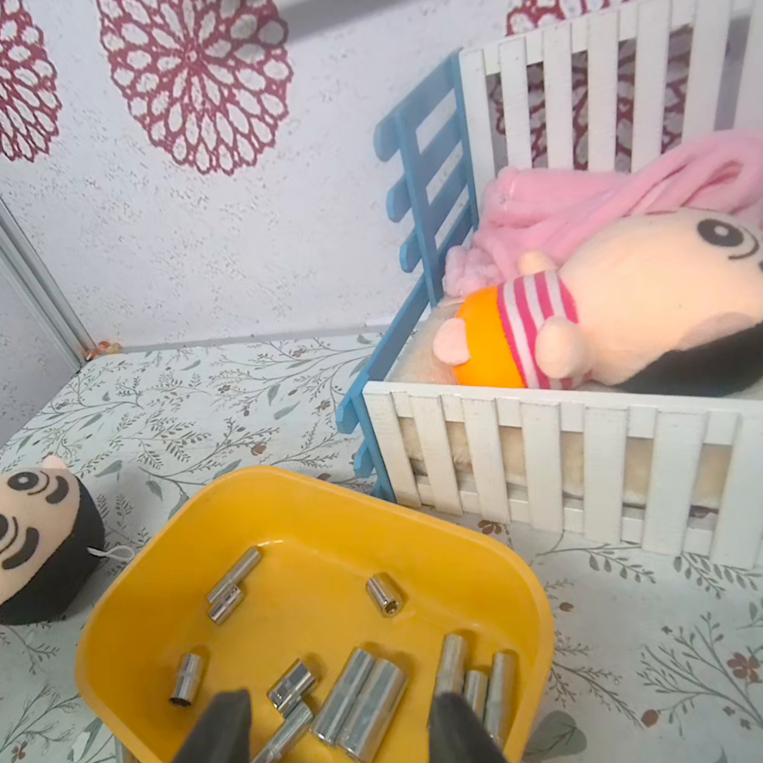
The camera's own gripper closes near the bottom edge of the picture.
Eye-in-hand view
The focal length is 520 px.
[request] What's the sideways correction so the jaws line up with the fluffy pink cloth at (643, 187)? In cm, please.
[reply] Right 20.1 centimeters
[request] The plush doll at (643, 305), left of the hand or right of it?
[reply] Right
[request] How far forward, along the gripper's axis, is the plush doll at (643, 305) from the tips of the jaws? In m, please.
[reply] About 0.199 meters
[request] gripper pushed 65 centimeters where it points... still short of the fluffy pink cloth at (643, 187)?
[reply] No
